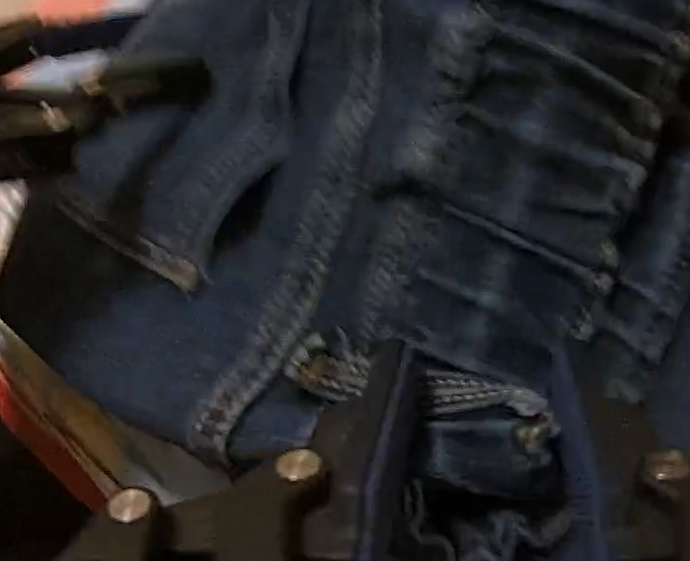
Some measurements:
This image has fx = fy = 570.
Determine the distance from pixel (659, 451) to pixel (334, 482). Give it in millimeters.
Best guess: 51 millimeters.
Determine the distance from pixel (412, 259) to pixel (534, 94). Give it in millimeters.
Best guess: 49 millimeters.
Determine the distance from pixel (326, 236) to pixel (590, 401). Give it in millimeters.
Best guess: 84 millimeters.
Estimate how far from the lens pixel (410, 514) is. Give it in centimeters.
Looks like 11.1 centimeters.
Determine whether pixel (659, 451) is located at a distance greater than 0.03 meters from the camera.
yes
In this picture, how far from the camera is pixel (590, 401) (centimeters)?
About 9.2 centimeters from the camera.
